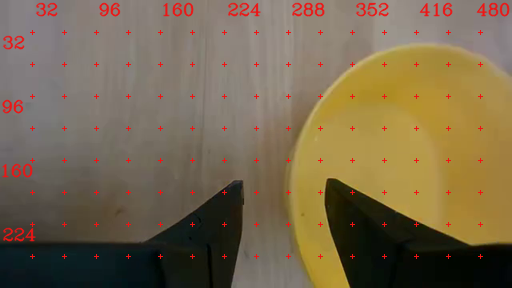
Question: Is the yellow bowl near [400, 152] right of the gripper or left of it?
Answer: That's right.

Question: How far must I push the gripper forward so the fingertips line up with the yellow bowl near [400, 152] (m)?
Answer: Around 0.040 meters forward.

